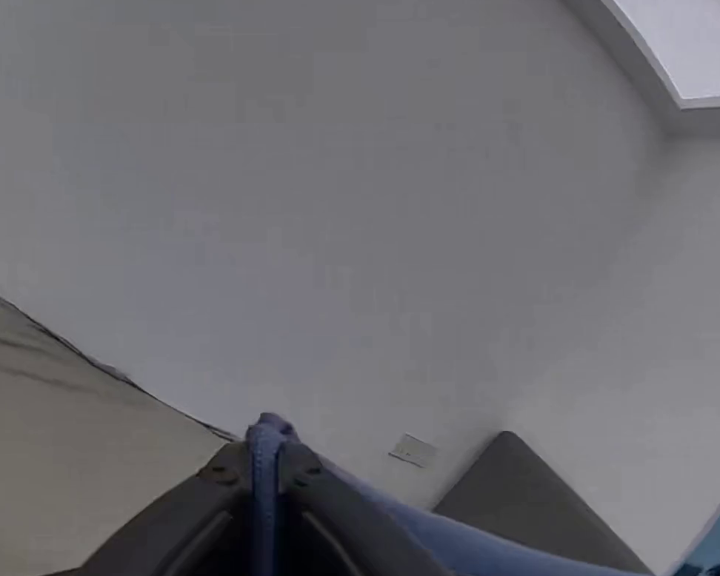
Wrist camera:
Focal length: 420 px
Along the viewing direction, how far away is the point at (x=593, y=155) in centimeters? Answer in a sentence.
The camera's distance to the point at (x=593, y=155) comes out to 135.6 cm.
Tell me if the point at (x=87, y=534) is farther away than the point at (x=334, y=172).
No.
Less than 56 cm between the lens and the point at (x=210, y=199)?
No.
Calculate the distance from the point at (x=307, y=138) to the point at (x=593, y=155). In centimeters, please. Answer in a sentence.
The point at (x=593, y=155) lies at a distance from the point at (x=307, y=138) of about 103.8 cm.
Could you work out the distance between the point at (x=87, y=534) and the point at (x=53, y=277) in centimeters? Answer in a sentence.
Between the point at (x=87, y=534) and the point at (x=53, y=277), the distance is 74.1 cm.
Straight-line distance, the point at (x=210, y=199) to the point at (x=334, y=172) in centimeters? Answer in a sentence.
The distance separating the point at (x=210, y=199) and the point at (x=334, y=172) is roughly 34.5 cm.
